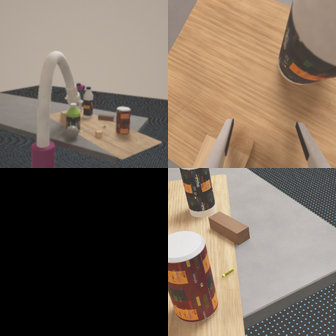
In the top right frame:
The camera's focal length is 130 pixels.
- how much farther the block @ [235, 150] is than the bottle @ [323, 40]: 7.8 centimeters
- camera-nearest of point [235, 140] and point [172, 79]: Point [235, 140]
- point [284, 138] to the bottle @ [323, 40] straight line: 14.5 centimeters
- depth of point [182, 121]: 18.3 centimeters
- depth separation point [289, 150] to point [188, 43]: 2.8 centimeters
